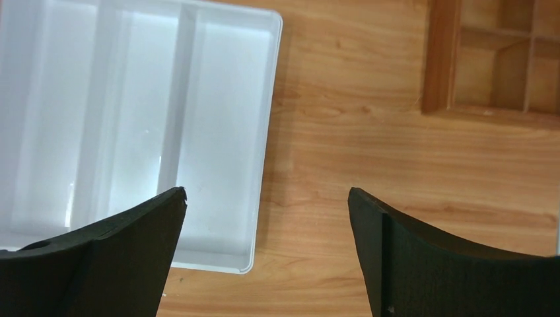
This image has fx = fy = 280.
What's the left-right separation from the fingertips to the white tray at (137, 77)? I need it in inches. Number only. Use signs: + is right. -6.0
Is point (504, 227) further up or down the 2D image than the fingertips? down
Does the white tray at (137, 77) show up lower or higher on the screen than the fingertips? higher
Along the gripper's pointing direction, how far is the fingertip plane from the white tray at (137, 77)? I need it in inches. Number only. 7.4
